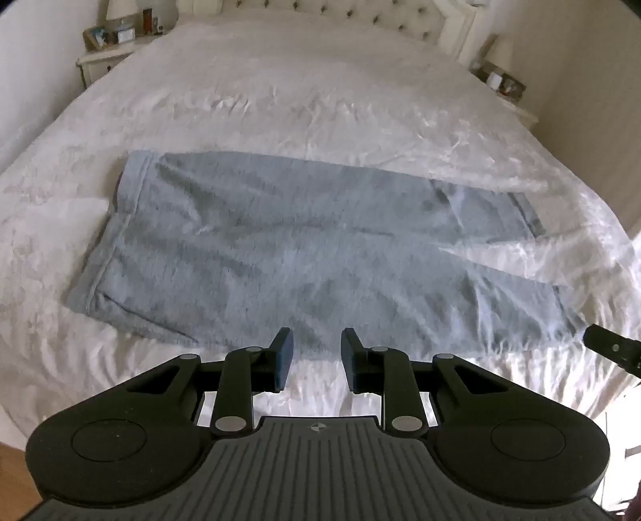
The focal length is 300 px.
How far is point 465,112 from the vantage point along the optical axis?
824 millimetres

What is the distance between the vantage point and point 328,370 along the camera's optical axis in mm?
333

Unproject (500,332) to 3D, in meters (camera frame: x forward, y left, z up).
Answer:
(0.391, -0.279, -0.090)

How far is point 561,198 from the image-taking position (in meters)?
0.624

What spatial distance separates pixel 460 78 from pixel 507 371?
1.280 meters

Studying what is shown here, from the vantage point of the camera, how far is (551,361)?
38.3cm

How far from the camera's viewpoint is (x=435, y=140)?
663mm

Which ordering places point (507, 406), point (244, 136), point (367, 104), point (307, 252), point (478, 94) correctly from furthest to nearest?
point (478, 94) → point (367, 104) → point (244, 136) → point (307, 252) → point (507, 406)

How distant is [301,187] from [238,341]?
0.265 metres

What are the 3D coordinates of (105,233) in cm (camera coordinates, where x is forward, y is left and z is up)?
(34.9, 29.9, 5.8)

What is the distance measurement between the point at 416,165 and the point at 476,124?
466 millimetres

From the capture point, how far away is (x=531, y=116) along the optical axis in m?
1.362

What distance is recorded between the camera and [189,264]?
356mm

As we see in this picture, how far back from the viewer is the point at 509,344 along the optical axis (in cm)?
38.6

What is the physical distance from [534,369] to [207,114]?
2.592ft

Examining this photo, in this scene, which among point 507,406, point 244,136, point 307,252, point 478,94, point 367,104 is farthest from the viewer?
point 478,94

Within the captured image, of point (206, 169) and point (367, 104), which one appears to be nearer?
point (206, 169)

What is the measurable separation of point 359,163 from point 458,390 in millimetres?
526

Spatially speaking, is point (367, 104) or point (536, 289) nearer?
point (536, 289)

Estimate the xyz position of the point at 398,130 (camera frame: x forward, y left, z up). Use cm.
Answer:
(64.9, -19.7, 34.6)

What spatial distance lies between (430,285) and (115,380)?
1.413 ft

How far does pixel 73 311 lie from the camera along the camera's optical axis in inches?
11.52

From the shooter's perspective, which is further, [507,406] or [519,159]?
[519,159]
